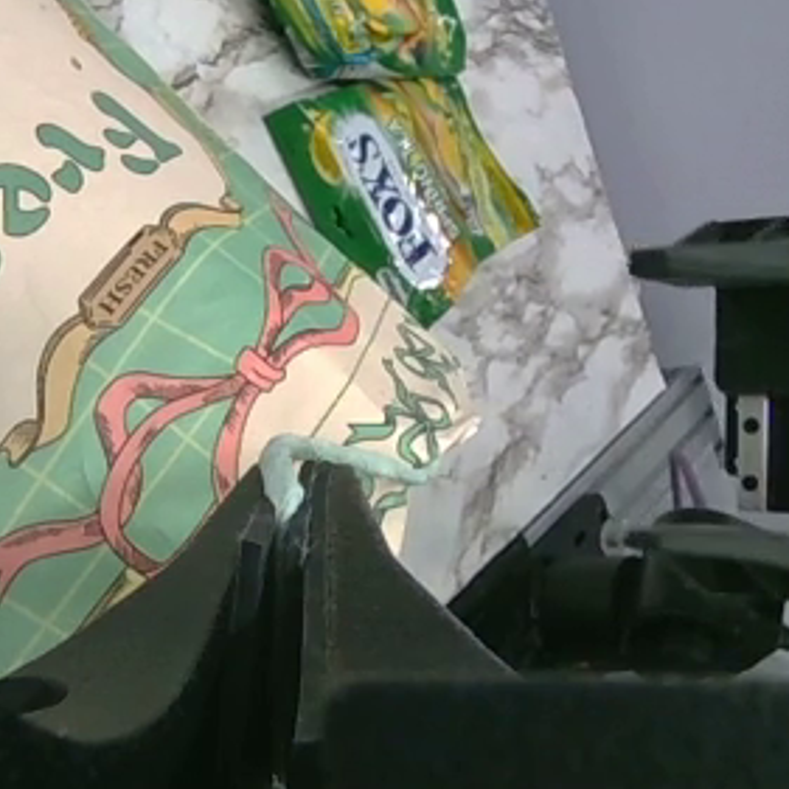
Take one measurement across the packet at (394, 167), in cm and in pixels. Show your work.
Actual size ~ 12.3 cm
Opposite edges: (346, 88), (466, 284)
Size in the image = sqrt((466 - 346)**2 + (284 - 88)**2) = 230 px
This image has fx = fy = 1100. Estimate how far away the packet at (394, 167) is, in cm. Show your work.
Distance = focal length * actual size / size in the image = 1100 * 12.3 / 230 = 58.8 cm
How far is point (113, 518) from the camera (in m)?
0.193
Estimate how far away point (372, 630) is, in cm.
8.7
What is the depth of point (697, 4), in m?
0.779
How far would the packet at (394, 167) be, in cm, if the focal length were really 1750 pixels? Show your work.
Distance = focal length * actual size / size in the image = 1750 * 12.3 / 230 = 93.6 cm
